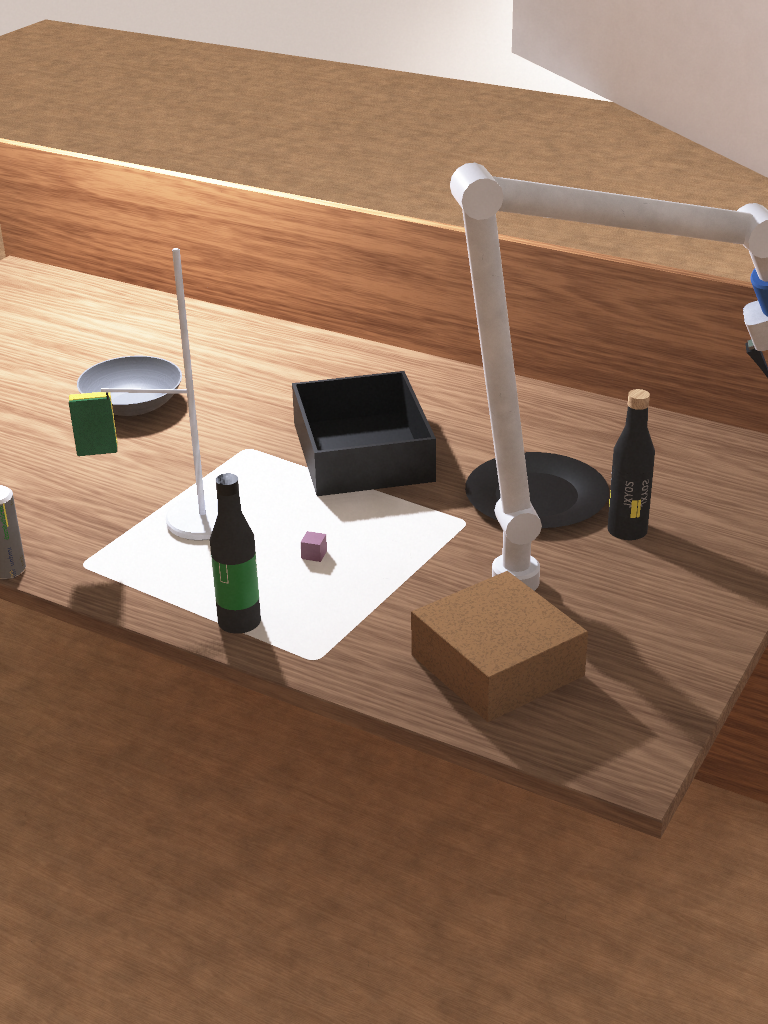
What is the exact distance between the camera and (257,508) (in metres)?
2.297

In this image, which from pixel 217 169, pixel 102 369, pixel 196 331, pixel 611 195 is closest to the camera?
pixel 611 195

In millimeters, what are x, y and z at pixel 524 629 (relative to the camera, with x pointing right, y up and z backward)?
(181, -152, -1905)

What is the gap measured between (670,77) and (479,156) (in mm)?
883

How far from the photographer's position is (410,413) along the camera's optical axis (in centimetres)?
246.5

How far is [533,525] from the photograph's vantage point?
2.033 metres

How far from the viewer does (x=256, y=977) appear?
252.5cm

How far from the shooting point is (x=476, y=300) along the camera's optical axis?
6.085 feet

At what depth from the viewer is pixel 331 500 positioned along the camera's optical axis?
2.312m

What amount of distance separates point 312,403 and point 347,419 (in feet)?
0.226

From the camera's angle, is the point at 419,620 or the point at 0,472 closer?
the point at 419,620

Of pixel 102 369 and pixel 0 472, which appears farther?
pixel 102 369

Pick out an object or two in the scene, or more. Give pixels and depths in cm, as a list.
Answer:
- bin (360, 424): 250.7 cm
- plate (551, 488): 232.3 cm

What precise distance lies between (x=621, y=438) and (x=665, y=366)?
15.98 inches

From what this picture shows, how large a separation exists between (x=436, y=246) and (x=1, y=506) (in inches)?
37.10

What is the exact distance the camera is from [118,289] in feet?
9.839

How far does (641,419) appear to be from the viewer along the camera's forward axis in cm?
211.0

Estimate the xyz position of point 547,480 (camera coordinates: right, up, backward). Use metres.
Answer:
(0.259, 0.050, -2.343)
